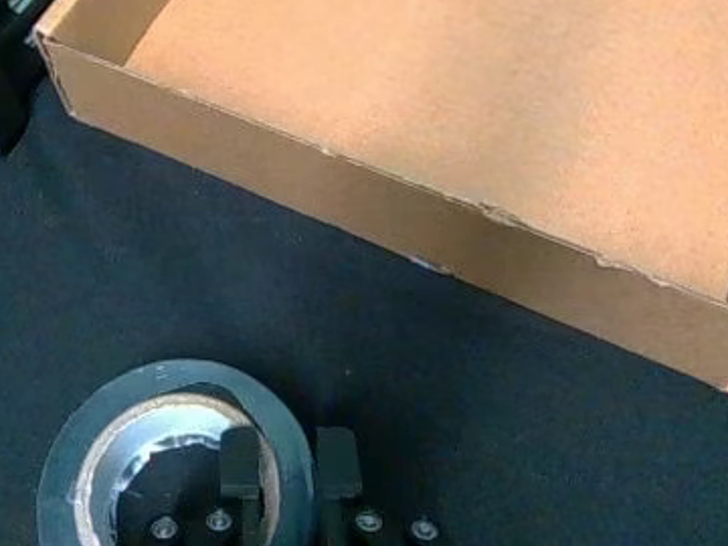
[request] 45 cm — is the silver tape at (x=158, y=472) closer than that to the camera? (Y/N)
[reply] Y.
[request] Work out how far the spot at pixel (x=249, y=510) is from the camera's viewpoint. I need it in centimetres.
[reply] The depth is 16.1 cm.
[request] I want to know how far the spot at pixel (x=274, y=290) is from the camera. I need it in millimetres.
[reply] I'd say 215 mm.
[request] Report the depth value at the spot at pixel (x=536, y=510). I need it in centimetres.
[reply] It's roughly 19.6 cm from the lens.
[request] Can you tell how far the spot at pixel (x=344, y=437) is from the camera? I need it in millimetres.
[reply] Around 176 mm.
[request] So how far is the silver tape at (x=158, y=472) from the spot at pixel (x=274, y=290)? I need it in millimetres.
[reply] ~56 mm
